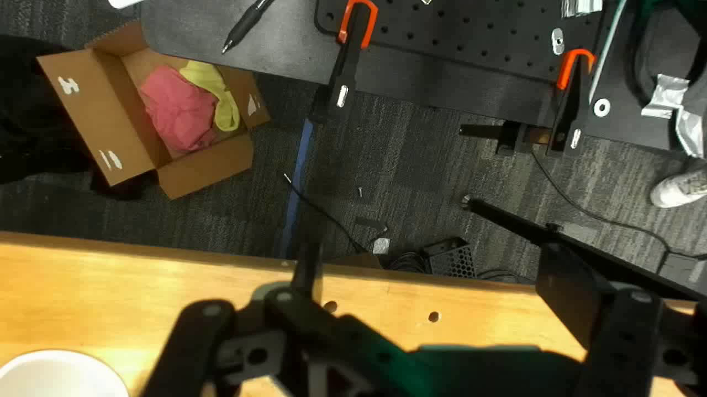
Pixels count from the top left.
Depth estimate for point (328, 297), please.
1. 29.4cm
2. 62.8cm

1.

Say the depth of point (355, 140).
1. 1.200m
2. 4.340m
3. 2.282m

1.

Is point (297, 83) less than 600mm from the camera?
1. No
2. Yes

1.

